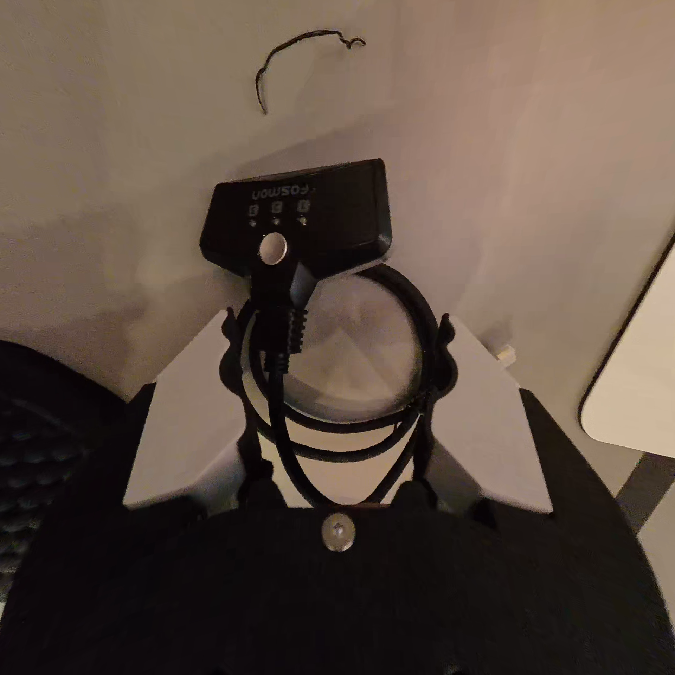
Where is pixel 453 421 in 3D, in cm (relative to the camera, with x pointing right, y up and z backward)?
(3.1, -2.2, -7.5)

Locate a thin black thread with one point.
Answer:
(287, 44)

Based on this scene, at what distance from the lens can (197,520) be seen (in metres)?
0.060

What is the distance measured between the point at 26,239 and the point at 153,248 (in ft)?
0.211

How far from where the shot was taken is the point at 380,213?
111mm

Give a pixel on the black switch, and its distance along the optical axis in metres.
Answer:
[328, 212], 0.118 metres

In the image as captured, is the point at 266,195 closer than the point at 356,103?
Yes

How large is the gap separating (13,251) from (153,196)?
0.082m

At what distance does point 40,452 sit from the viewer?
16.6cm

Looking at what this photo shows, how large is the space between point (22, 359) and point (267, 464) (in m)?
0.155

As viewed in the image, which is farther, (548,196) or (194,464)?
(548,196)

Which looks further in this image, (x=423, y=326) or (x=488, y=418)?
(x=423, y=326)

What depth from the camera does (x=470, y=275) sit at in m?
0.181

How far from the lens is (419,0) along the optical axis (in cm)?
14.0

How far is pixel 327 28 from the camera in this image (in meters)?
0.140

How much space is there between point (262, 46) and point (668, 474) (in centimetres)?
42.9

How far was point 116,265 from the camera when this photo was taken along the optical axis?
0.527 ft

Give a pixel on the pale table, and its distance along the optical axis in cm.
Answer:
(511,146), 16.2 cm

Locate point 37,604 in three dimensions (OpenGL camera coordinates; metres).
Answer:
(-0.047, -0.042, -0.044)

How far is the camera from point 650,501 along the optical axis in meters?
0.252
